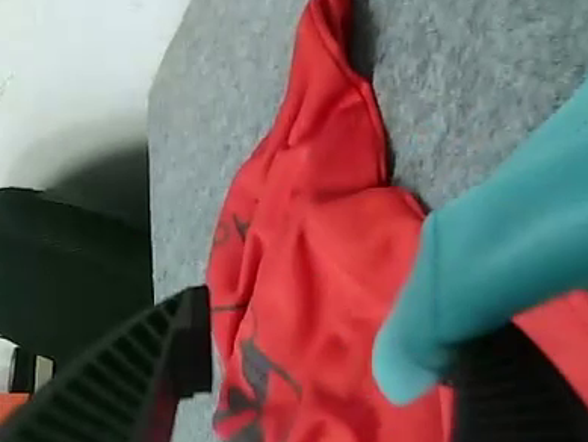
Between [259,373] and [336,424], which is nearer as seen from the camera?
[336,424]

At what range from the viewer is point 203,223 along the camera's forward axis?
45.0 cm

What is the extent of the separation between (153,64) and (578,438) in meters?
0.553

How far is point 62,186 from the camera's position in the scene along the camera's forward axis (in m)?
0.733

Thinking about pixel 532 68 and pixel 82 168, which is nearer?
pixel 532 68

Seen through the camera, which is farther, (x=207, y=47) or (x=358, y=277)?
(x=207, y=47)

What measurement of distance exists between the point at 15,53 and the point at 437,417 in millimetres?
484

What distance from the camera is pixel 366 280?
0.255 m

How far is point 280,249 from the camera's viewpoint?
0.276 metres

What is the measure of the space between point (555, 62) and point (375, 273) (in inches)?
3.70

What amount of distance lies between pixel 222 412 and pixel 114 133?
16.93 inches

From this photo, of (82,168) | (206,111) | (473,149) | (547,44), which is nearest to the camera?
(547,44)

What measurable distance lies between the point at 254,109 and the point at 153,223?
7.69 inches

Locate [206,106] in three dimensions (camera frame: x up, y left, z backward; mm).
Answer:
(80, 61, -472)

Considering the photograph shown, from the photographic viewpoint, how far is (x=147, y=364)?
0.347 feet

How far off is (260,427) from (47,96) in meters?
0.440

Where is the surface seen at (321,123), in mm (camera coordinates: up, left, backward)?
(41, -11, -284)

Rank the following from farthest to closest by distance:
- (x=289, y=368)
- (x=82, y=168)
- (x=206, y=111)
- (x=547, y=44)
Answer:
1. (x=82, y=168)
2. (x=206, y=111)
3. (x=289, y=368)
4. (x=547, y=44)

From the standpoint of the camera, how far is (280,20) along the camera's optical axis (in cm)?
37.9

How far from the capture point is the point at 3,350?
105.6 centimetres

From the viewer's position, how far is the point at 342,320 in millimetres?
270

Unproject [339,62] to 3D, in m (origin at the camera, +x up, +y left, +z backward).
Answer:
(0.065, -0.019, -0.282)

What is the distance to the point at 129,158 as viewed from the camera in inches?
27.61
